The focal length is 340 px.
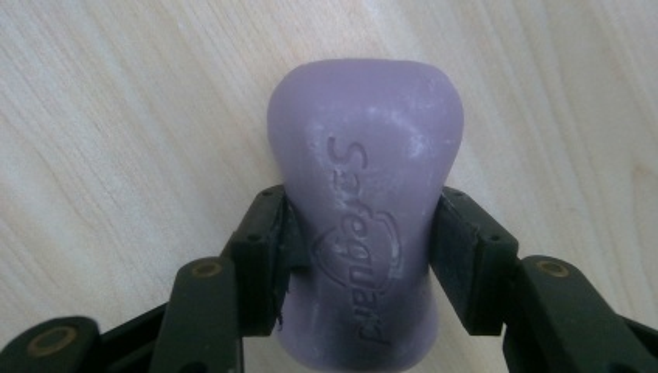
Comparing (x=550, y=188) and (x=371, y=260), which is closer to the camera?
(x=371, y=260)

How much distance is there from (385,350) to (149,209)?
0.09 m

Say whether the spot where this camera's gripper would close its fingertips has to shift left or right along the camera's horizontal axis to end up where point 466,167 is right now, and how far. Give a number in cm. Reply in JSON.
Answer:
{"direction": "right", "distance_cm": 4.4}

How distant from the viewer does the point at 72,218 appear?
0.12 meters

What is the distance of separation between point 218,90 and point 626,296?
0.19 metres

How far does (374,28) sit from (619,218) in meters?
0.12

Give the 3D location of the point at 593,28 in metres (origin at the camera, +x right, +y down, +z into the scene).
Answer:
(0.099, -0.059, 0.125)

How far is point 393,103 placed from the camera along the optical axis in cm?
7.2

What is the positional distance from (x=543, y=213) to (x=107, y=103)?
0.17 metres

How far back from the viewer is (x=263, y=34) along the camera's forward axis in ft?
0.38

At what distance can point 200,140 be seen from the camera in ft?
0.39

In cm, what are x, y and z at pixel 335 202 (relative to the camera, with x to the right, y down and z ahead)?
(0.2, 0.4, 7.8)

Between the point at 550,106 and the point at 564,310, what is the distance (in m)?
0.10

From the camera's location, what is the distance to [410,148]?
73 mm

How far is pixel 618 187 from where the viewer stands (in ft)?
0.44

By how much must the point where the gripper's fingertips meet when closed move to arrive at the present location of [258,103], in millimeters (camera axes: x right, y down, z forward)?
(-34, -36, 7)

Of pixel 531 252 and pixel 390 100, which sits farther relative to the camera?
pixel 531 252

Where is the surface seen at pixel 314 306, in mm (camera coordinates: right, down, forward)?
(-4, 31, 86)

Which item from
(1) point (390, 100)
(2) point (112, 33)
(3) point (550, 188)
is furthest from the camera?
(3) point (550, 188)

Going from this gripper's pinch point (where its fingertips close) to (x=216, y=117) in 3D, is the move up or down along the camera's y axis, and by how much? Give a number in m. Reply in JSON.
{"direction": "up", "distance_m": 0.031}

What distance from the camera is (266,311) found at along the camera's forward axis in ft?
0.23

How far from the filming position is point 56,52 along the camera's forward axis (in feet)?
0.37

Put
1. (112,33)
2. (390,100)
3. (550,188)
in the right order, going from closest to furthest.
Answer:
(390,100) → (112,33) → (550,188)

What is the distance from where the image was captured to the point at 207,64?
11.6 cm

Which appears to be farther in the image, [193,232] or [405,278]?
[193,232]

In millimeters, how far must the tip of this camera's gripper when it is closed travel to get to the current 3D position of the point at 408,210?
35

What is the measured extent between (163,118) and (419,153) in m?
0.09
